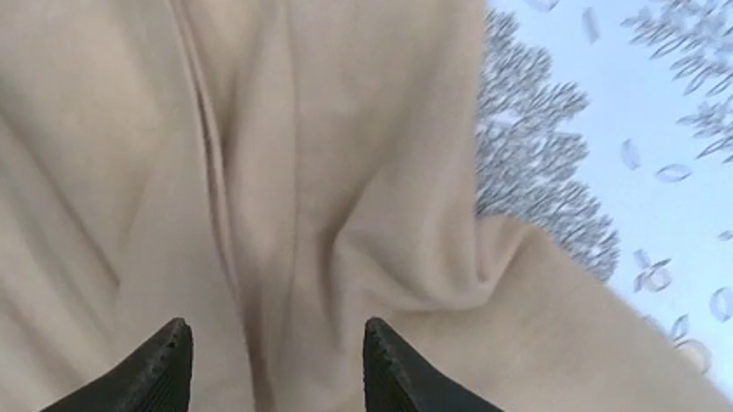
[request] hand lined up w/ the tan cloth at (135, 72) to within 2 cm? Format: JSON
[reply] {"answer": false}
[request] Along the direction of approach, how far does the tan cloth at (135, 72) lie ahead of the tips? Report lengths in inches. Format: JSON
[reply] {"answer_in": 3.6}
